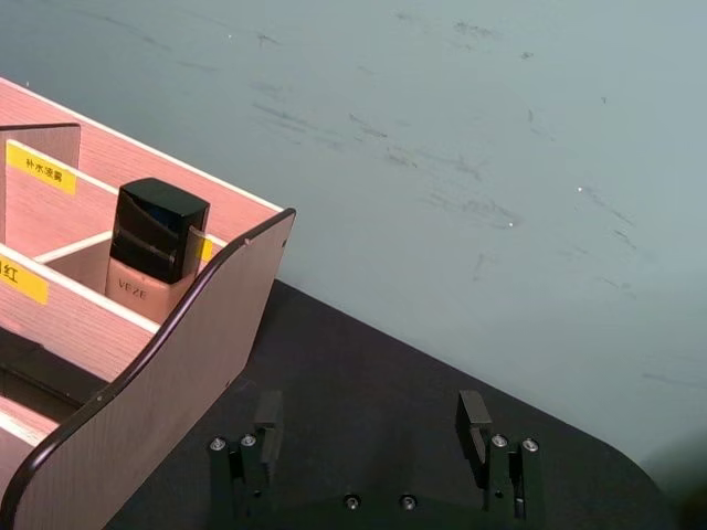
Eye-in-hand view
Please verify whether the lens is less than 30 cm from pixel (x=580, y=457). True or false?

False

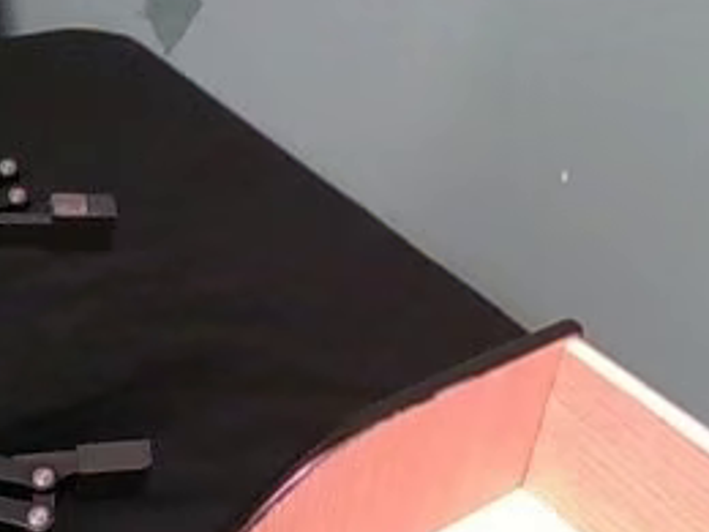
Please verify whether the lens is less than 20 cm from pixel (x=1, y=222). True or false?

False

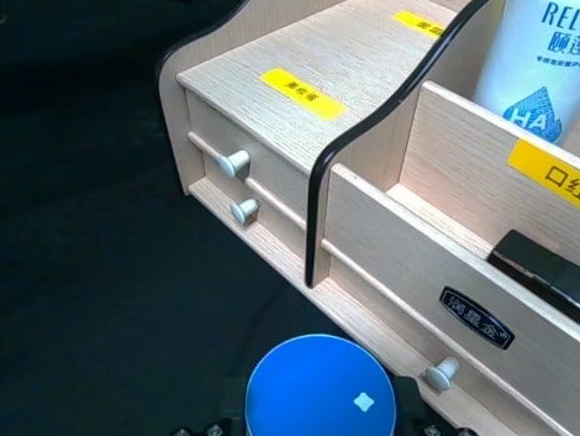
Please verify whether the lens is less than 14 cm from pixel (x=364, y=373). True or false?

False

